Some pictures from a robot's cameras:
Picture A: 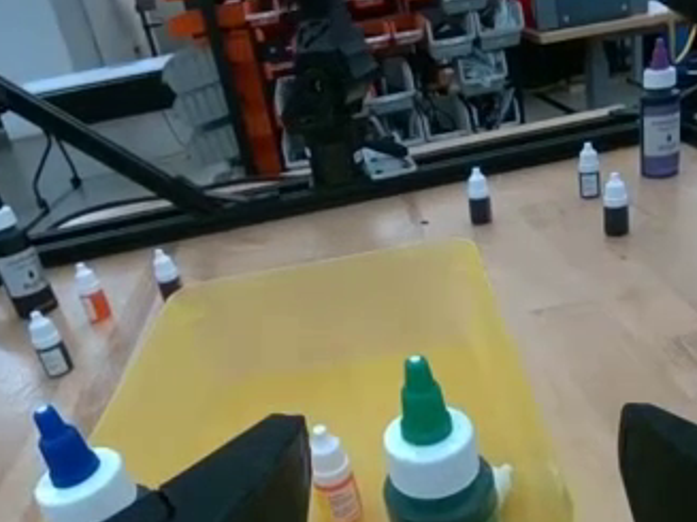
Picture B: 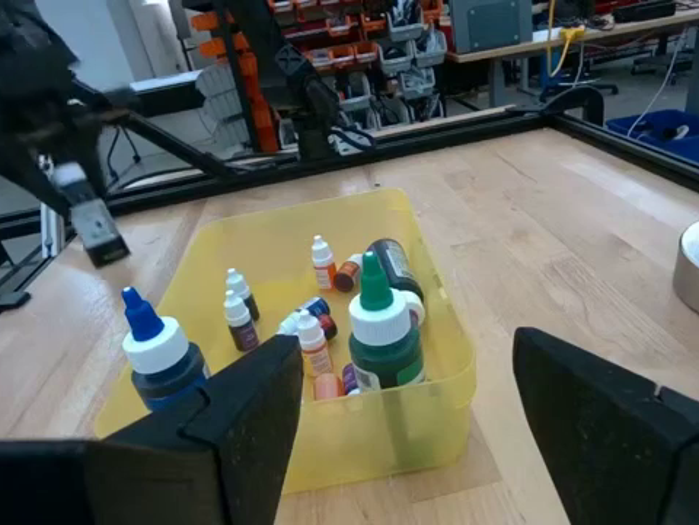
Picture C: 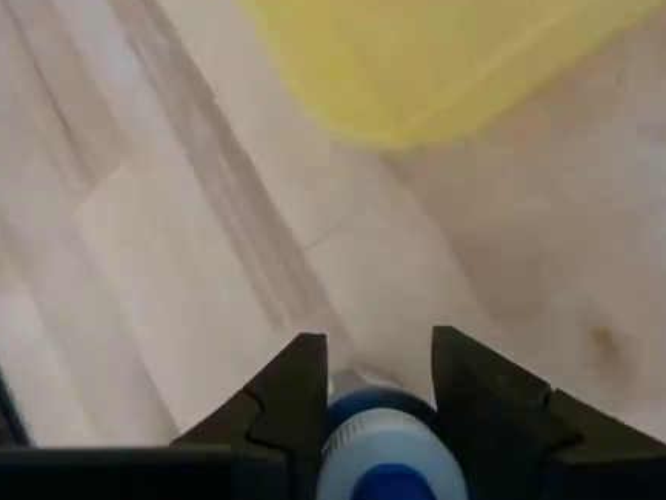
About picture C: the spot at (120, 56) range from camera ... 21.8 cm.
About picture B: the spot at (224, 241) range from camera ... 41.9 cm.
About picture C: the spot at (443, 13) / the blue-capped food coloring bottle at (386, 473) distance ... 14.9 cm.
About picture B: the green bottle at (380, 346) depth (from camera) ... 19.1 cm.
